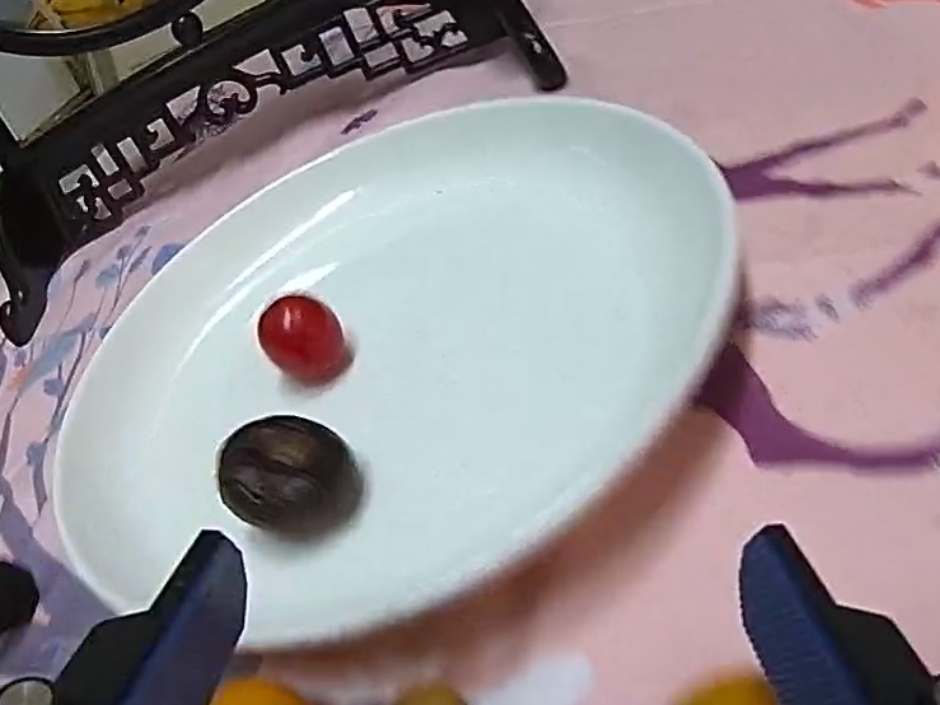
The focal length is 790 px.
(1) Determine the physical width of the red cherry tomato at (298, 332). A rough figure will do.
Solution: The red cherry tomato at (298, 332) is roughly 29 mm across.
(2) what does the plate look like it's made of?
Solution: glazed ceramic, by the look of it
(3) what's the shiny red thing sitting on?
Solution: the white plate
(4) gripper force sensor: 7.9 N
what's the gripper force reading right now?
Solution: 7.9 N
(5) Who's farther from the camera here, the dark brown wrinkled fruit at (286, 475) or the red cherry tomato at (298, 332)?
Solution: Given the dark brown wrinkled fruit at (286, 475) and the red cherry tomato at (298, 332), the farther one from the lens is the red cherry tomato.
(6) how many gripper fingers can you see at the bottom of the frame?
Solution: two
